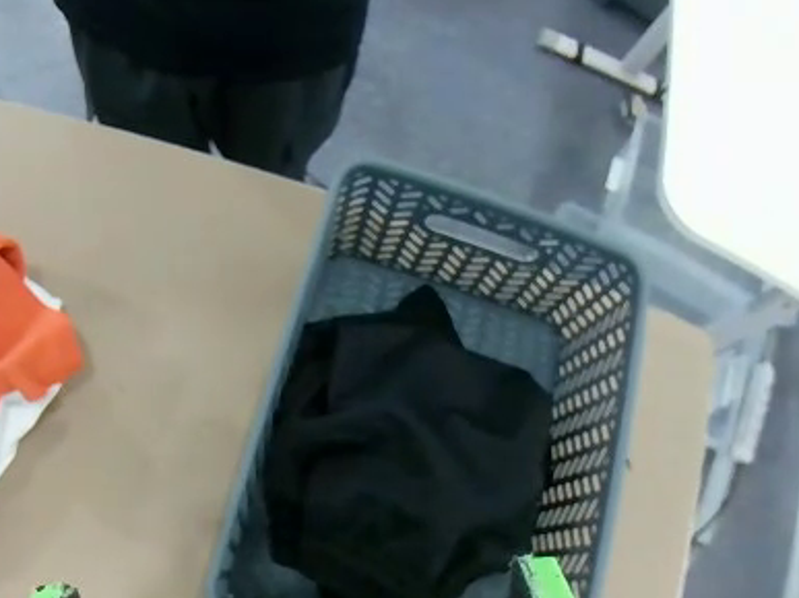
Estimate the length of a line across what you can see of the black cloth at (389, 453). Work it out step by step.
Real size ≈ 16.2 cm
Edge pixels: (271, 426), (541, 489)
Apparent size = √((541 - 271)² + (489 - 426)²) = 277 px
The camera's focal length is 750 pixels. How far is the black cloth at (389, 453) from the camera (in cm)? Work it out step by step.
Distance from the camera = focal length · real size / apparent size = 750 · 16.2 / 277 = 43.9 cm
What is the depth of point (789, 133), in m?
0.719
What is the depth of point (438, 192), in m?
0.476
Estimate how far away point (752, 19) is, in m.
0.766
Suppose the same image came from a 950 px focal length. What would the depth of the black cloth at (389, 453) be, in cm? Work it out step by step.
Distance from the camera = focal length · real size / apparent size = 950 · 16.2 / 277 = 55.6 cm
